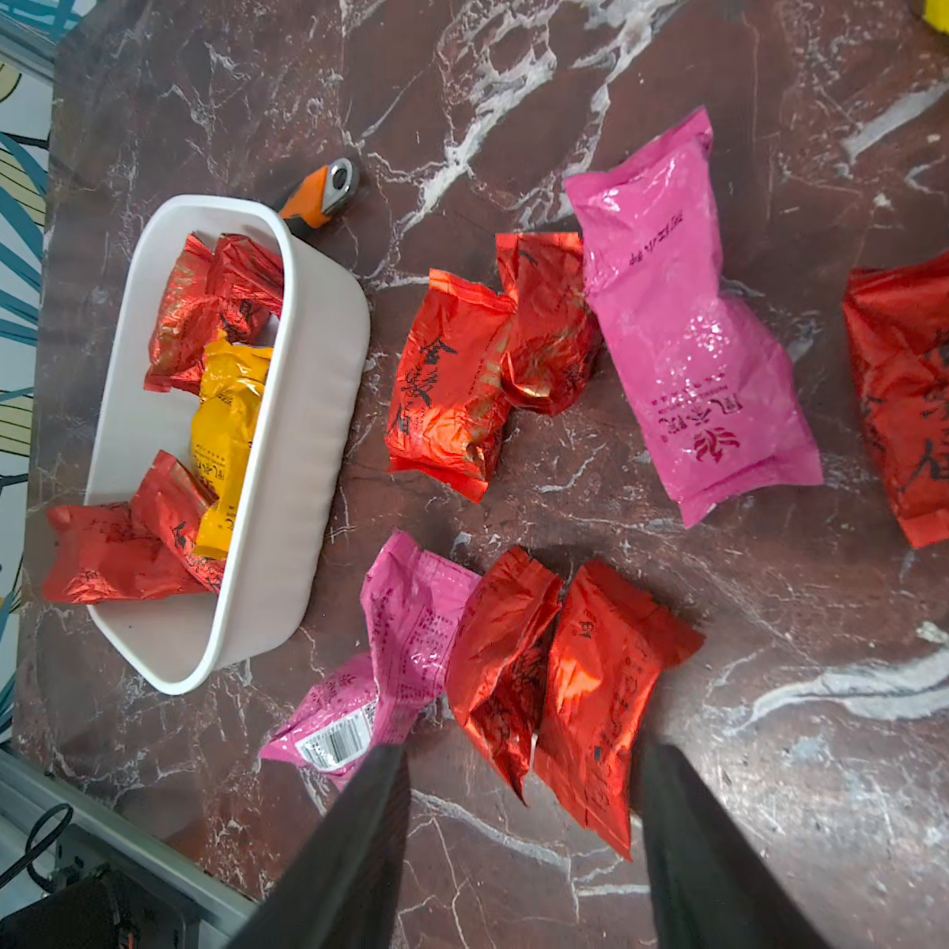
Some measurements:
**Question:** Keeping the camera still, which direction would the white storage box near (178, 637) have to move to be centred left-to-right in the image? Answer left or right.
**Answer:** right

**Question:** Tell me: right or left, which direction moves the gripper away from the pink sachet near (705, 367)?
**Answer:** left

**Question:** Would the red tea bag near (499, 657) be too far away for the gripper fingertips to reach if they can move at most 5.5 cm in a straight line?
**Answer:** Yes.

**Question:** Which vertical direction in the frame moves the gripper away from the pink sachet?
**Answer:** down

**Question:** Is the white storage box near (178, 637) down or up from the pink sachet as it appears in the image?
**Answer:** down

